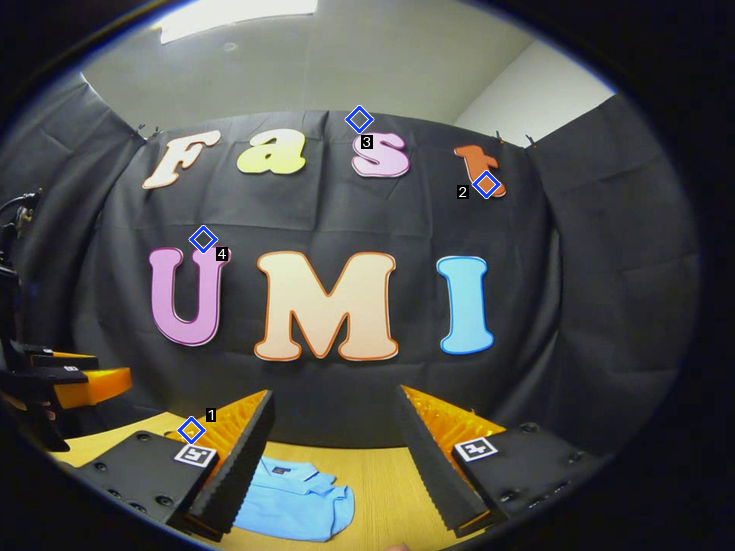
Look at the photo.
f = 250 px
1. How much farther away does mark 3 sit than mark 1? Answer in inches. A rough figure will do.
28 in
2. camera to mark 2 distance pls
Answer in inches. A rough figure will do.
30 in
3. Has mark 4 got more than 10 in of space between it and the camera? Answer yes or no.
yes
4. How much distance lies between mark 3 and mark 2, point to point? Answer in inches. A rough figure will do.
22 in
